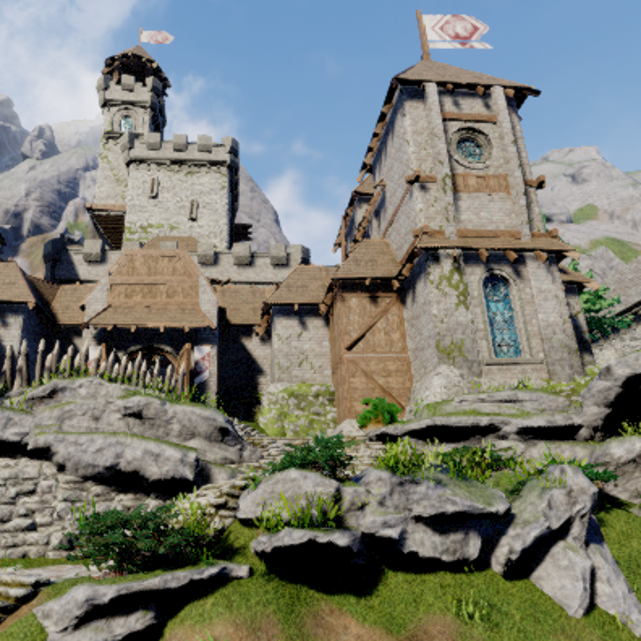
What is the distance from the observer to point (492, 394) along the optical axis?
18.3 metres

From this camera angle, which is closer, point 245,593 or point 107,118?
point 245,593

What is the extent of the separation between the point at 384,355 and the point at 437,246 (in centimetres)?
529

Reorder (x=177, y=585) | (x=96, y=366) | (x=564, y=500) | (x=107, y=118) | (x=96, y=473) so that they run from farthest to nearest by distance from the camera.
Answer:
(x=107, y=118), (x=96, y=366), (x=96, y=473), (x=564, y=500), (x=177, y=585)

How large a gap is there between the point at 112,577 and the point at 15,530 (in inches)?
252

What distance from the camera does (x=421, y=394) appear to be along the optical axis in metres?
20.6

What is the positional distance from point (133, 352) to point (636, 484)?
2080 cm

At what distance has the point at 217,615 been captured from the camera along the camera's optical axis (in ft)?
28.1

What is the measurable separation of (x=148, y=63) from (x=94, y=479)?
59034mm

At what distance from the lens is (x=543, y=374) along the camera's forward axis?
68.5 ft

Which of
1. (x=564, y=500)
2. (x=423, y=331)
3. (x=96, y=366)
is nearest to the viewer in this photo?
(x=564, y=500)

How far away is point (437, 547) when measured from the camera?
410 inches

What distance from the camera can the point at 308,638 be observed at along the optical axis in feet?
28.3

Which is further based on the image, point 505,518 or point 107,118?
point 107,118

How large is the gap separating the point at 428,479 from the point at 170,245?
119 feet

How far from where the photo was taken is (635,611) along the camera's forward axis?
9.76m

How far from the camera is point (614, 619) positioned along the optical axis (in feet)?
32.1

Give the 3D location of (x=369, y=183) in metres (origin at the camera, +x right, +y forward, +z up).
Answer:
(3.23, 34.62, 9.02)

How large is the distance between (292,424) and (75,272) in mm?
26493

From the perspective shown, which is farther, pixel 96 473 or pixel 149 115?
pixel 149 115

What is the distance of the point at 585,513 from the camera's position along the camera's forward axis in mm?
10705

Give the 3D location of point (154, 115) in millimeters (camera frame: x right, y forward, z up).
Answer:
(-18854, 58810, 23206)

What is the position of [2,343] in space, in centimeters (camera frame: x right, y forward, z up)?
(-1498, 2386, -111)
